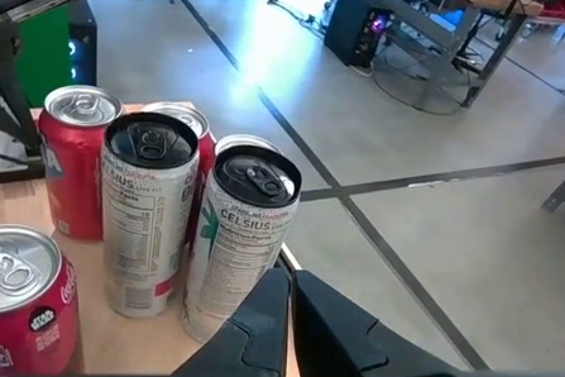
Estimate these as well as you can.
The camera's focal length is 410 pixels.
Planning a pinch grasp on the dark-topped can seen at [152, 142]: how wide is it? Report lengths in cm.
5.2

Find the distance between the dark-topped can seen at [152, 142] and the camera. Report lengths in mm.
241

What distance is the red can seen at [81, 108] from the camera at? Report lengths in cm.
30.2

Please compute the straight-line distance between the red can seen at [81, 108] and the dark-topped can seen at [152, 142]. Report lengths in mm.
98

